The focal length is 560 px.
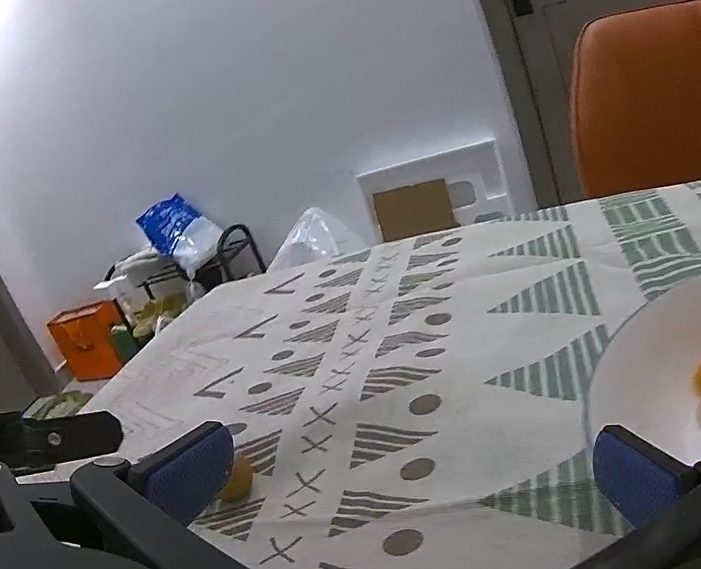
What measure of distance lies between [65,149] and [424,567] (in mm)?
2380

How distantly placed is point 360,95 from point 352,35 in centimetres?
19.2

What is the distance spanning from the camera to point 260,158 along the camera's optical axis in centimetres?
190.3

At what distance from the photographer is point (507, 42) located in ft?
4.878

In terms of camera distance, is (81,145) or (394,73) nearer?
(394,73)

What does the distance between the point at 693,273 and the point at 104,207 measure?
7.506 feet

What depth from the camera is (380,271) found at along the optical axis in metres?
0.509

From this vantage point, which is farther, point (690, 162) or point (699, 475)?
point (690, 162)

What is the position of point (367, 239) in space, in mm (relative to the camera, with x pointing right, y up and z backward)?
(55, 151, -1875)

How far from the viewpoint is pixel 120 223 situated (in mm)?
2216

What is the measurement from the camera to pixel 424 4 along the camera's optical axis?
1.508 metres

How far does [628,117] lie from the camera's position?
0.611 meters

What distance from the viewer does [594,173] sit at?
0.612m

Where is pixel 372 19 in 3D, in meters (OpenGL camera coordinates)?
(0.051, 0.798, -1.574)

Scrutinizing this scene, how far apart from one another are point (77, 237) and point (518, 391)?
2.445 m

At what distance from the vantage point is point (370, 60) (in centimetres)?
163.9

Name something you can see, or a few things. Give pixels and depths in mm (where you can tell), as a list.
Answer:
- white plate [636,336]: 239 mm
- yellow-green fruit [237,480]

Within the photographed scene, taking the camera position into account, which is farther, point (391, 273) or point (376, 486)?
point (391, 273)
